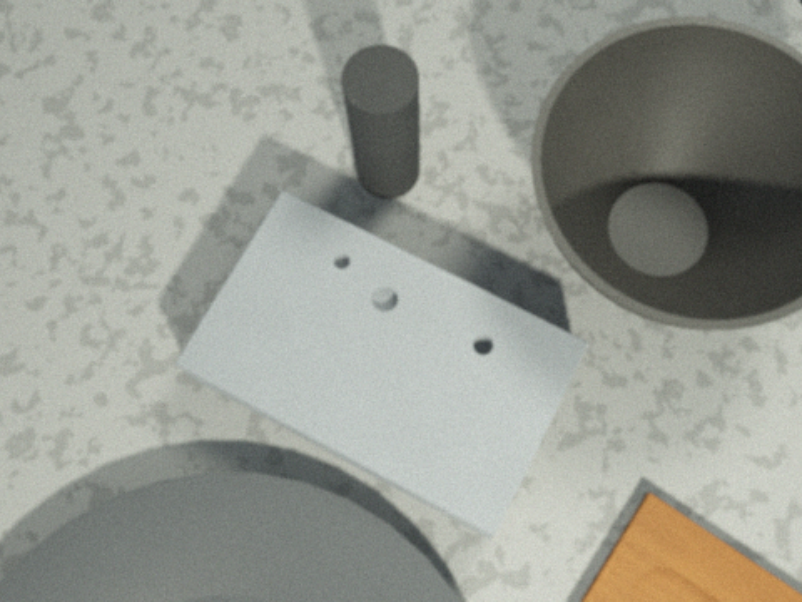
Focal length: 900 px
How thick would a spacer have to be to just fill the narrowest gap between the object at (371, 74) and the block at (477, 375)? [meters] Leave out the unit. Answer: 0.03
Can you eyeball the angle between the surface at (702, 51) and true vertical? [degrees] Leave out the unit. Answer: 22
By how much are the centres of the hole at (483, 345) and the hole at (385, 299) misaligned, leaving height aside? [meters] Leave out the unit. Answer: 0.05
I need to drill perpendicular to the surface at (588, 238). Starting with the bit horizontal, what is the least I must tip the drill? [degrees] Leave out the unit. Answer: 35
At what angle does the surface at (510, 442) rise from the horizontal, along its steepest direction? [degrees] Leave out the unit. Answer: 0
